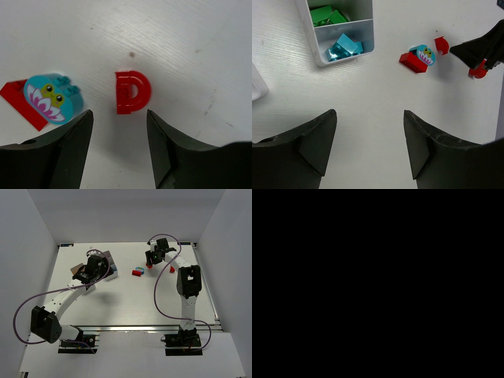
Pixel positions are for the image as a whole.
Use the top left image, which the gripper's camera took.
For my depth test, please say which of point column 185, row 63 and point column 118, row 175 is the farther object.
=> Point column 118, row 175.
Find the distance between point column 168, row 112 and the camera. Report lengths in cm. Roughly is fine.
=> ~20 centimeters.
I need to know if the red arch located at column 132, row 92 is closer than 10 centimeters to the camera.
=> No.
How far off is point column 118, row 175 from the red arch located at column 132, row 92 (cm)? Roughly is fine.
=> ~12 centimeters.
